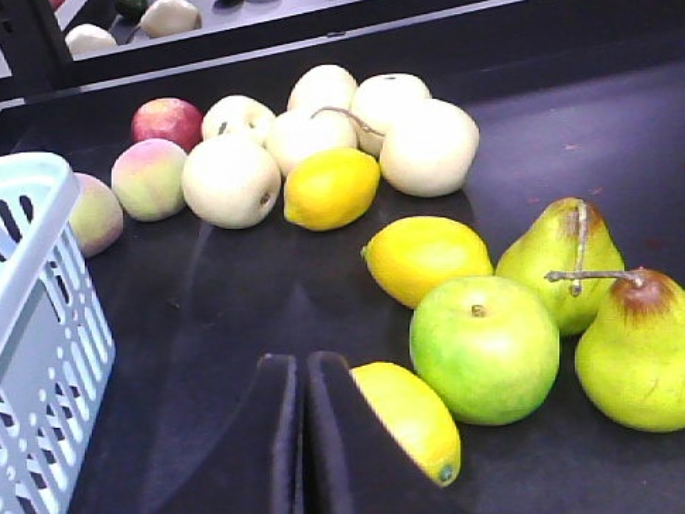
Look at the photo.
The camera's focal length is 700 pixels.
Operator: State how much farther from the camera the spot at pixel [684, 170] is than the spot at pixel [656, 437]. Report lengths in centimetres.
Robot: 19.2
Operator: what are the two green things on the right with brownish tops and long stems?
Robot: pears
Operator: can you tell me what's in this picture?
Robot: a gripper is reaching over a dark surface scattered with fruit like lemons, pears, peaches and pale round fruits, with a light blue basket on the left.
Operator: How much is the distance from the lemon at [413, 422] to the basket at [3, 297] (centimetres)?
Robot: 20.6
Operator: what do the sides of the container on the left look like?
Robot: the light blue plastic is covered in rows of rounded slots and holes.
